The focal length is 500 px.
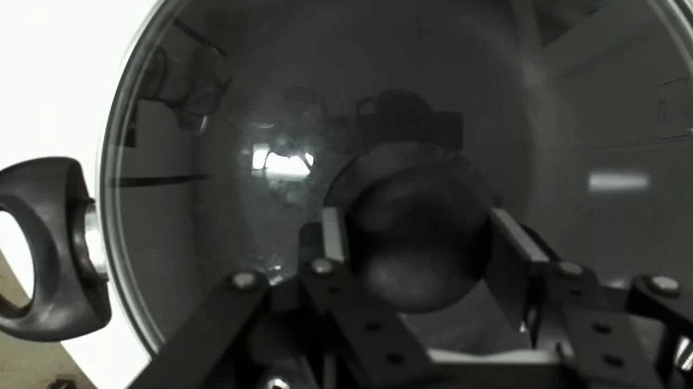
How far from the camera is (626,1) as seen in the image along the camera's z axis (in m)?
0.208

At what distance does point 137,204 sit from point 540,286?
16.5 cm

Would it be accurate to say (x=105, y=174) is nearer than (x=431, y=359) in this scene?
No

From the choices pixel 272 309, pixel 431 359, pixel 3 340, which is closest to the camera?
pixel 431 359

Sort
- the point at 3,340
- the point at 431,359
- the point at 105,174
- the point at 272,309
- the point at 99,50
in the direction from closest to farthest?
the point at 431,359 < the point at 272,309 < the point at 105,174 < the point at 99,50 < the point at 3,340

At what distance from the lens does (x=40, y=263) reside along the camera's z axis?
21.3cm

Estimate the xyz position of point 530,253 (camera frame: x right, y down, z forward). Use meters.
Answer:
(0.049, 0.016, 0.139)

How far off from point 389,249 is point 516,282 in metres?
0.038

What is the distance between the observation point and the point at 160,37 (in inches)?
7.71

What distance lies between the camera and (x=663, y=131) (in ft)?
0.726

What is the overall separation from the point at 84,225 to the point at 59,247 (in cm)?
1.4

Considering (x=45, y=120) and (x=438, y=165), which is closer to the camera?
(x=438, y=165)

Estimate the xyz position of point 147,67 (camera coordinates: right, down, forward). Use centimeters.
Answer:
(-8.0, -5.1, 19.9)

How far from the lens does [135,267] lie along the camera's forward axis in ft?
0.702

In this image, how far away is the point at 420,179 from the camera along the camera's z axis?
16.1 centimetres

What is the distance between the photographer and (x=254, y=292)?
0.115m

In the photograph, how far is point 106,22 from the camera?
298 mm

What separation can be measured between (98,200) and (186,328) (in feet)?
0.404

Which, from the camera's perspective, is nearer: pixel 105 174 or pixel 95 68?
pixel 105 174

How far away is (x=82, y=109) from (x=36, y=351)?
1.027 meters

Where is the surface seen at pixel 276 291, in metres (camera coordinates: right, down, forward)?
(-0.017, 0.024, 0.124)

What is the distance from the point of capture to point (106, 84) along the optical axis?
1.002 feet

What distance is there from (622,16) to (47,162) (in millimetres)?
253
